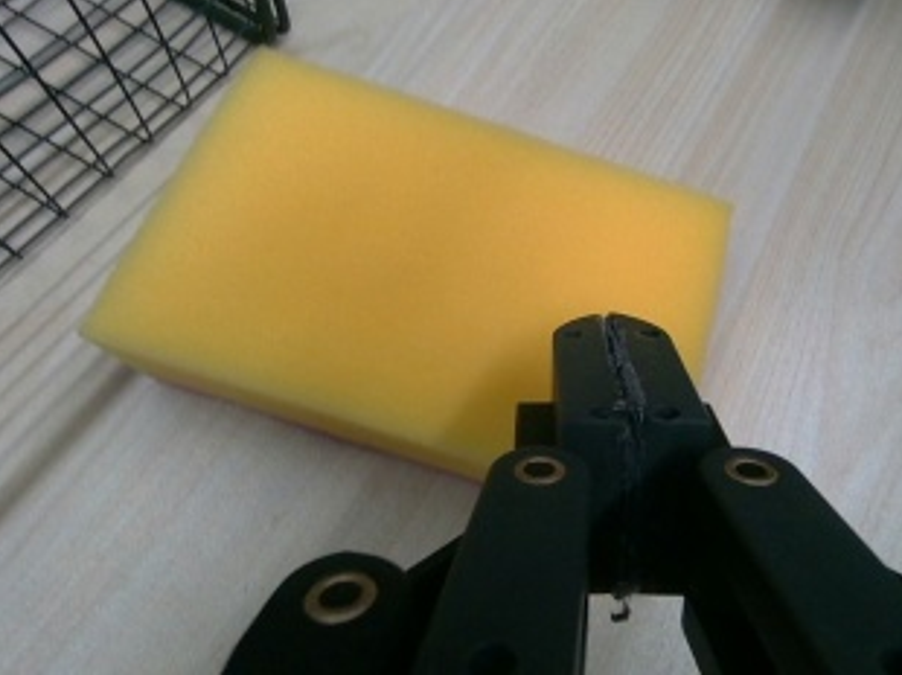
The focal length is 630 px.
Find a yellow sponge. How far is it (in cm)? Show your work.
Location: (370, 248)
Endpoints: (361, 440), (466, 116)
Size in pixels = sqrt((466 - 361)**2 + (440 - 116)**2) = 341 px
Real size ~ 7.1 cm
Depth = focal length * real size / size in pixels = 630 * 7.1 / 341 = 13.1 cm
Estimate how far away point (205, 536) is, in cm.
12.4
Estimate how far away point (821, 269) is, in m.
0.171
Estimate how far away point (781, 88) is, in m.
0.194
